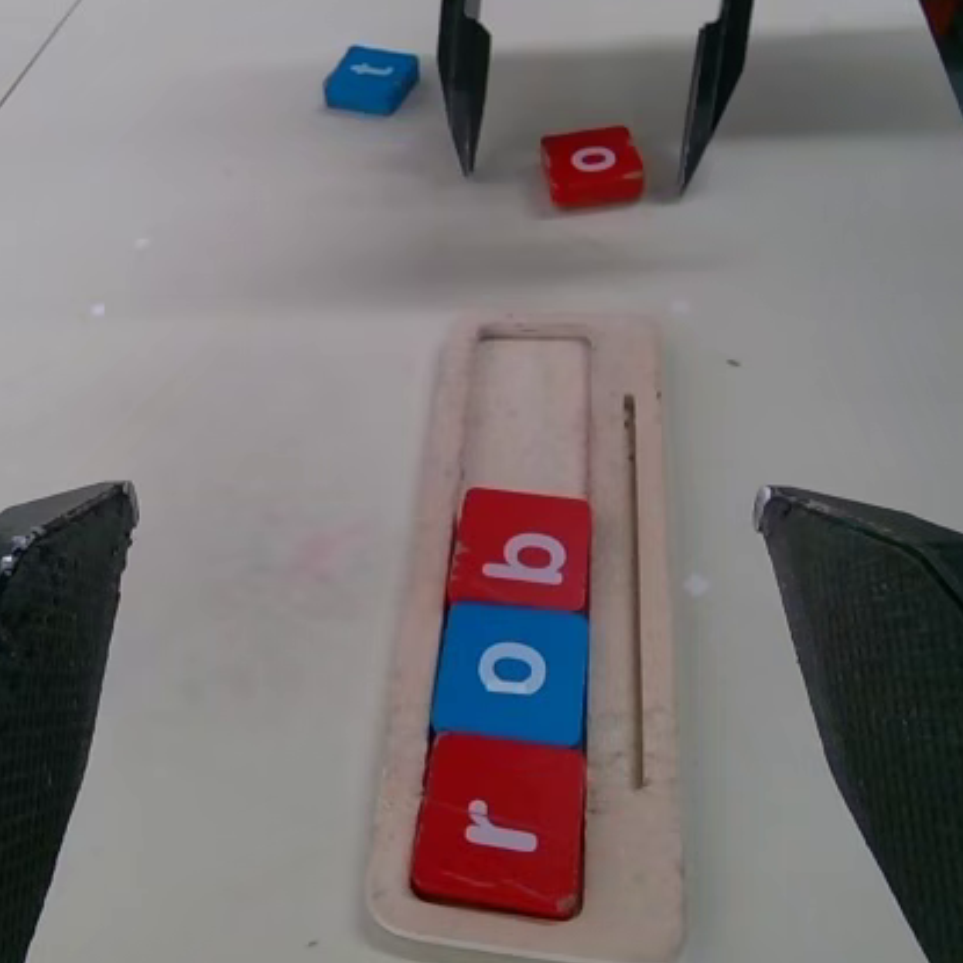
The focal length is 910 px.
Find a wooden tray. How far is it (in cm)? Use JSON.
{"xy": [546, 407], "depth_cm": 24.3}
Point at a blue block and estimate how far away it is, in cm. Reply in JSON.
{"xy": [511, 669], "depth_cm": 19.3}
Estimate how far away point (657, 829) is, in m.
0.171
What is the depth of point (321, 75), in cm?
36.6
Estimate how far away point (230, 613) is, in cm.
21.5
